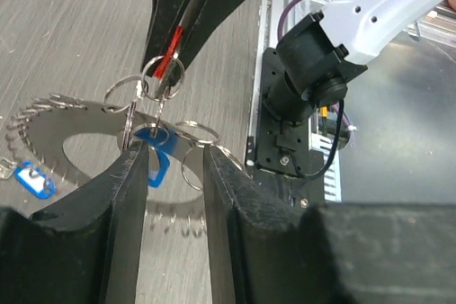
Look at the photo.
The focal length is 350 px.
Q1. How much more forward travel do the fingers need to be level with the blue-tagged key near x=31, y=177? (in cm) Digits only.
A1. 9.7

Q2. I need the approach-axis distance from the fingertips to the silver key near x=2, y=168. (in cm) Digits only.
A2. 10.4

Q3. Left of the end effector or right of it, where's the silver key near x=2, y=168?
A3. left

